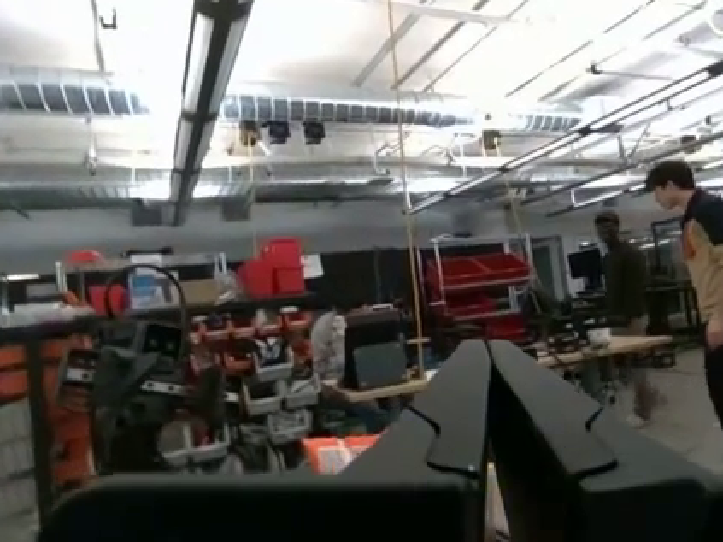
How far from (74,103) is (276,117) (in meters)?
1.28

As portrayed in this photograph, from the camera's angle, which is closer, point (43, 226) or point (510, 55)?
point (510, 55)

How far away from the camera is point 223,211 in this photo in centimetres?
525.0

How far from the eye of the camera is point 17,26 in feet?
11.03

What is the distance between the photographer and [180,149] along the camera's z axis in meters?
3.76

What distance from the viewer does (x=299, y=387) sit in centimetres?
234.9

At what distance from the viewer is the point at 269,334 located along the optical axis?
2.35 m

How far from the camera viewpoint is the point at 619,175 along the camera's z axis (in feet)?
17.45

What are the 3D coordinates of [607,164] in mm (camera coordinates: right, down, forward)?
(2477, -1066, 5293)

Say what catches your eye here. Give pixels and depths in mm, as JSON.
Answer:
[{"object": "table", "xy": [623, 346], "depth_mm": 2664}]

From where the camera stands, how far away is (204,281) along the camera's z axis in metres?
2.38

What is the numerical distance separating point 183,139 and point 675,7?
3445 millimetres

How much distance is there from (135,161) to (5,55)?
125.6 centimetres

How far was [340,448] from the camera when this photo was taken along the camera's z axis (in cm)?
72.4

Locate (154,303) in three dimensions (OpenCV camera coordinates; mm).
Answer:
(-808, 129, 2307)

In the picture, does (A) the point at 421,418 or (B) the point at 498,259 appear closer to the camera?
(A) the point at 421,418

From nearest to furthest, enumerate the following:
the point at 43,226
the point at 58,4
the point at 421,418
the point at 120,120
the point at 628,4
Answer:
the point at 421,418 → the point at 58,4 → the point at 628,4 → the point at 120,120 → the point at 43,226

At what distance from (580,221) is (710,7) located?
2381 mm
